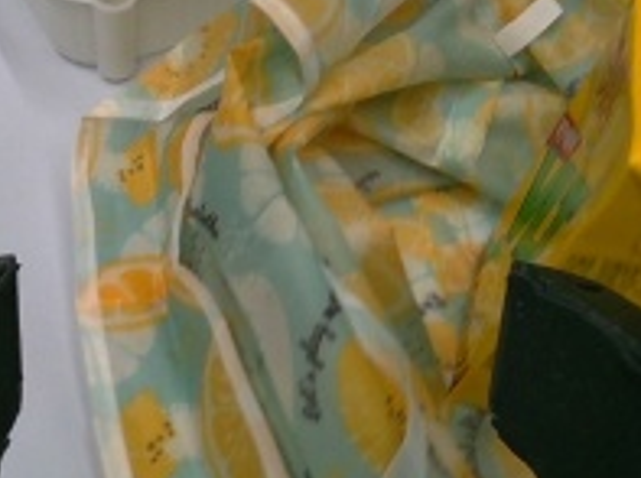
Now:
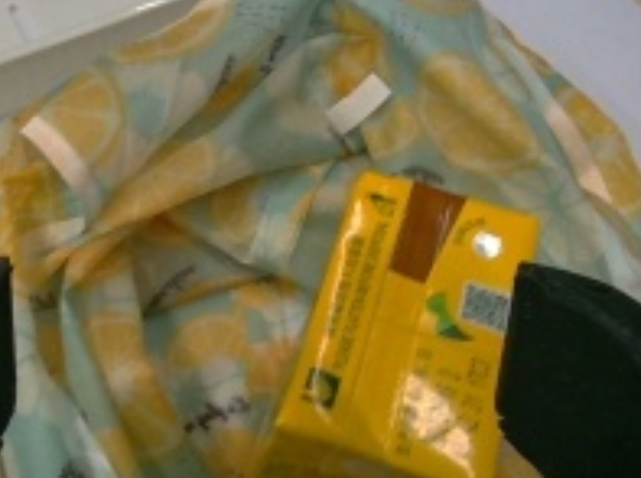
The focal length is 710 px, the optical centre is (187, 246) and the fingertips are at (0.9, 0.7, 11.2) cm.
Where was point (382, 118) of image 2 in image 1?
[554, 35]
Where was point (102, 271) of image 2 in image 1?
[312, 150]
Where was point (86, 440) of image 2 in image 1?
[333, 283]
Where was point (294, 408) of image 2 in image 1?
out of view
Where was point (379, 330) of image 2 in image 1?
out of view
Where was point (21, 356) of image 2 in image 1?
[269, 194]
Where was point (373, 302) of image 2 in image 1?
out of view
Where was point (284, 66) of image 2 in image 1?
out of view
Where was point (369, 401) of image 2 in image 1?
out of view
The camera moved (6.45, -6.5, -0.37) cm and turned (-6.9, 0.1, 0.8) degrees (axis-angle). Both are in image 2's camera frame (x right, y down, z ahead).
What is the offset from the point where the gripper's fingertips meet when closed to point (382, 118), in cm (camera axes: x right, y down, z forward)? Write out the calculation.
Same point in image 1: (554, 35)
Lens distortion: small
Corrected for the turn = (554, 35) rotated by (6.9, -0.1, -0.8) degrees = (565, -67)
Parallax in y = -67 - 118 = -185 px
Pixels from centre = -67 - 246 = -313 px
Depth = (focal length × move down - pixels from centre × move ahead) / parallax = (710 × (-6.5) - (-313) × (-0.37)) / (-185) = (-4615 - 115.81) / (-185) = -4730.81 / (-185) = 25.6 cm
Right of the camera = (x - centre x) × depth / focal length = (382 - 187) × 25.6 / 710 = 7.0 cm
Down from the camera = (y - centre y) × depth / focal length = (118 - 246) × 25.6 / 710 = -4.6 cm
Offset = (right, down, depth) - fingertips = (7.0, -4.6, 25.6) - (0.9, 0.7, 11.2) = (6.1, -5.3, 14.4) cm
Between the fingers? no
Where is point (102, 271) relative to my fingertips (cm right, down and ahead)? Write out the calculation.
Same point in image 1: (312, 150)
Lens distortion: small
Corrected for the turn = (312, 150) rotated by (6.9, -0.1, -0.8) degrees = (312, 59)
Parallax in y = 59 - 271 = -212 px
Pixels from centre = 59 - 246 = -187 px
Depth = (focal length × move down - pixels from centre × move ahead) / parallax = (710 × (-6.5) - (-187) × (-0.37)) / (-212) = (-4615 - 69.19) / (-212) = -4684.19 / (-212) = 22.1 cm
Right of the camera = (x - centre x) × depth / focal length = (102 - 187) × 22.1 / 710 = -2.6 cm
Down from the camera = (y - centre y) × depth / focal length = (271 - 246) × 22.1 / 710 = 0.8 cm
Offset = (right, down, depth) - fingertips = (-2.6, 0.8, 22.1) - (0.9, 0.7, 11.2) = (-3.5, 0.1, 10.9) cm
Between the fingers? no
